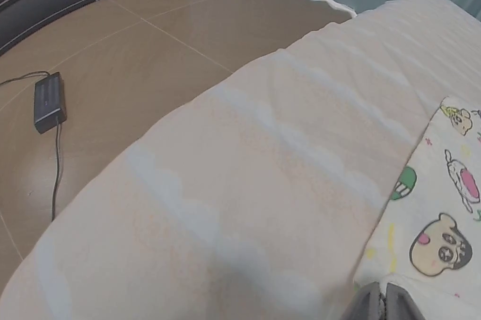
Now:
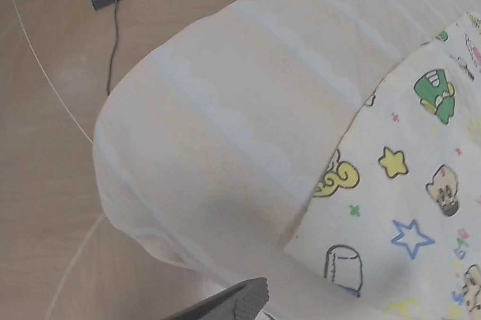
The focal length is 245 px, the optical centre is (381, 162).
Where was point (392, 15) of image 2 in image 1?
[303, 183]
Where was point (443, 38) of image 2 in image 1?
[408, 186]
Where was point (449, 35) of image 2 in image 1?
[418, 173]
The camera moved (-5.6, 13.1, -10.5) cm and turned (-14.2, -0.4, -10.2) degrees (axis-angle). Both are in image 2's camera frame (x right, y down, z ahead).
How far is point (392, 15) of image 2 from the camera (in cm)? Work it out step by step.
Same point in image 1: (303, 183)
Lens distortion: too large to triangulate
Depth ~ 24.4 cm
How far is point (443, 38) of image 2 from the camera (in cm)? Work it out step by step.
Same point in image 1: (408, 186)
Lens distortion: too large to triangulate
Depth ~ 27.8 cm
